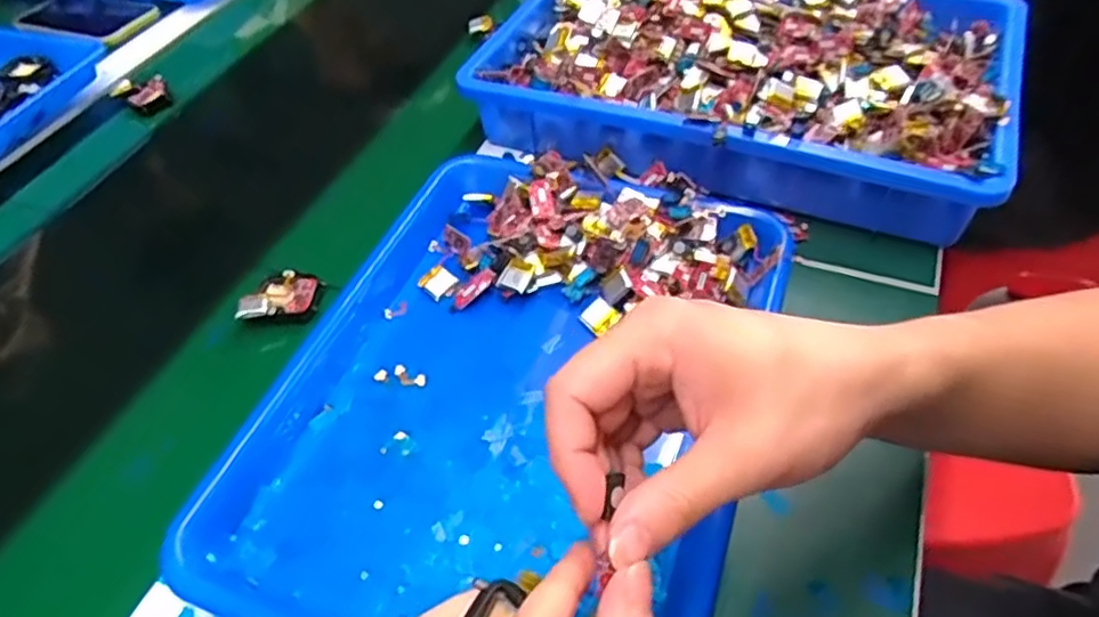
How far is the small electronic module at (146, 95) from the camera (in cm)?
67.8
